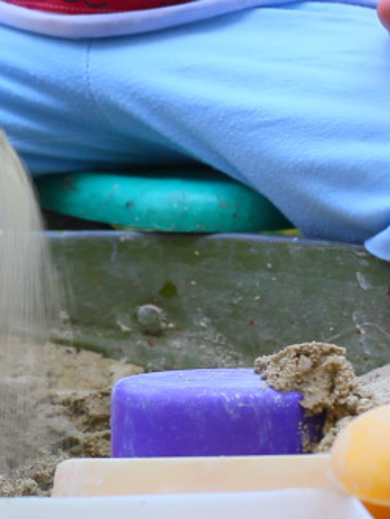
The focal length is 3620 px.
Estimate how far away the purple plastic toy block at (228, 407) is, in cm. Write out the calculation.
Opposite edges: (110, 424), (320, 420)
Physical size ~ 11.7 cm
Size in pixels = sqrt((320 - 110)**2 + (424 - 420)**2) = 210 px
Depth = focal length * physical size / size in pixels = 3620 * 11.7 / 210 = 201.7 cm
